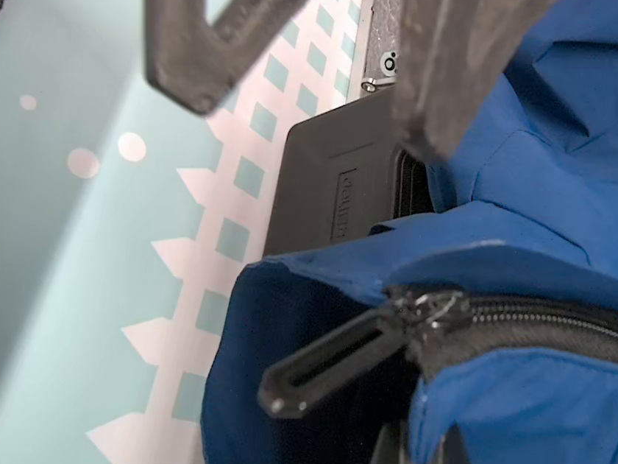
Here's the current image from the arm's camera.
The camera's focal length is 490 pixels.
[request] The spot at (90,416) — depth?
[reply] 36.7 centimetres
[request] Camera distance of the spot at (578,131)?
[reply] 28.7 centimetres
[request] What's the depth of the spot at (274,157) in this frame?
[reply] 51.9 centimetres
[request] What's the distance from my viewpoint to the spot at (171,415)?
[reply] 40.5 centimetres
